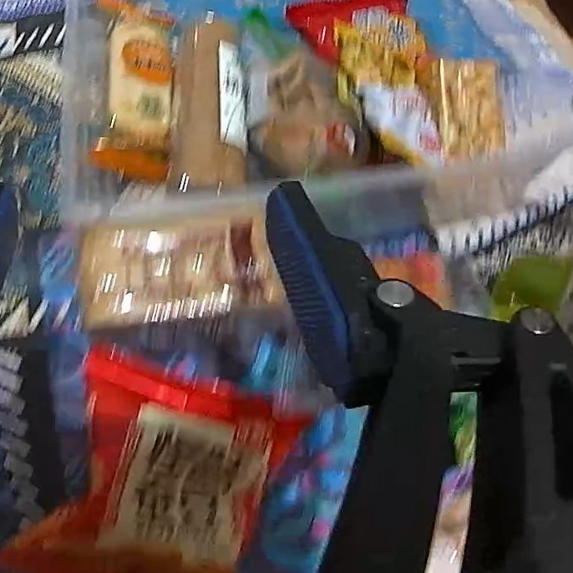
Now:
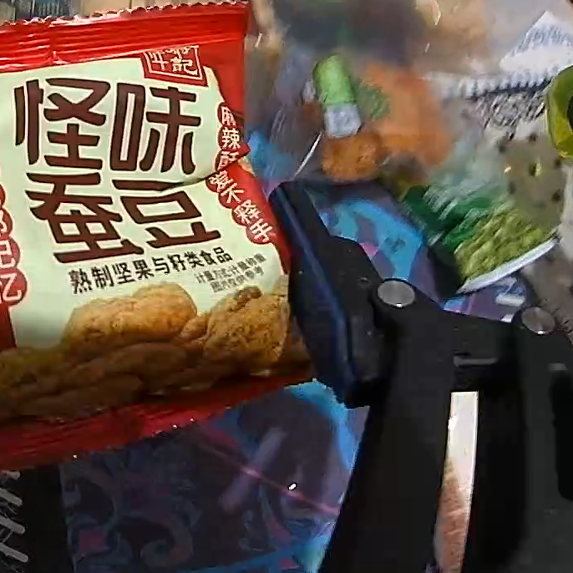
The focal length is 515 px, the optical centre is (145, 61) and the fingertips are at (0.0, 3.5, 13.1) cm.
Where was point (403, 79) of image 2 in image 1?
[417, 258]
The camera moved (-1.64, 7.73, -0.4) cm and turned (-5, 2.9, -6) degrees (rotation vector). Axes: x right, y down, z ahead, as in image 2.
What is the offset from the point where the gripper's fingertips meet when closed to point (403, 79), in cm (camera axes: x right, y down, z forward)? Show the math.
Same point in image 1: (417, 258)
Lens distortion: too large to triangulate
Depth by eye ~ 19.7 cm
Right of the camera ~ 10.9 cm
Down from the camera ~ 0.8 cm
From the fingertips = (right, down, depth) - fingertips = (10.9, 0.8, 19.7) - (0.0, 3.5, 13.1) = (10.9, -2.7, 6.6) cm
Between the fingers? no
